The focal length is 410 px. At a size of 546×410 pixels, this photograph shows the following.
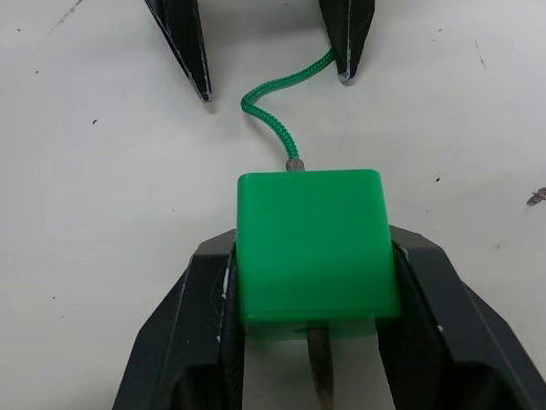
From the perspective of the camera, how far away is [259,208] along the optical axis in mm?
76

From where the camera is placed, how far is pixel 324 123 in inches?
4.54

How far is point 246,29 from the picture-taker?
0.13 metres

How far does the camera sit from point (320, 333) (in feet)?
0.25

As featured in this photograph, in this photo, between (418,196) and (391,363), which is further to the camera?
(418,196)

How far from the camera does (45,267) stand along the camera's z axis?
99mm

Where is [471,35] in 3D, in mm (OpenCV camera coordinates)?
(62, -53, 129)

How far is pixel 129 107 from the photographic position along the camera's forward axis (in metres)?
0.12

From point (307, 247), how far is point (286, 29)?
0.09 metres

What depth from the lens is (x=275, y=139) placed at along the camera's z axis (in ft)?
0.37

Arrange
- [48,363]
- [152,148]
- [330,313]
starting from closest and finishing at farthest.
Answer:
[330,313] → [48,363] → [152,148]

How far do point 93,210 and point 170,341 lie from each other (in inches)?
2.26

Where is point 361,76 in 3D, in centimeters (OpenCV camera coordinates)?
(2.6, -3.8, 12.2)

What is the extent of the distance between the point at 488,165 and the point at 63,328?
114 mm

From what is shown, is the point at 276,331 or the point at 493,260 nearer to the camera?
the point at 276,331

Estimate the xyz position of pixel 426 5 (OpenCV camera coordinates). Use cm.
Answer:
(5.0, -6.5, 13.4)

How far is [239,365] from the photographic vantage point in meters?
0.07

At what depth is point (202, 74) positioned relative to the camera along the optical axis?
110mm

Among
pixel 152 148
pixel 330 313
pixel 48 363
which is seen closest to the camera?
pixel 330 313

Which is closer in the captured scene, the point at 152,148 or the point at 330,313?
the point at 330,313

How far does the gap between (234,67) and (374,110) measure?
4.4cm

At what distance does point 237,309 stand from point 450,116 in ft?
0.28

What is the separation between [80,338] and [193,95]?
7.1cm
